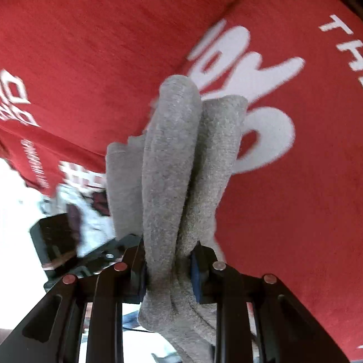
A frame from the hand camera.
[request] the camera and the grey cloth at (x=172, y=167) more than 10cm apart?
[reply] No
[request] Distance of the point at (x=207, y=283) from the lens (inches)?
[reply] 2.8
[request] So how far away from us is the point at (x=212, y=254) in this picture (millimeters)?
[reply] 89
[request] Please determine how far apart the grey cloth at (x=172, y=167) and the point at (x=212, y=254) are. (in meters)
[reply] 0.053
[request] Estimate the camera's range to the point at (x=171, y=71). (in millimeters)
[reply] 290
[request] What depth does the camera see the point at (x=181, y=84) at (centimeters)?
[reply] 7.4
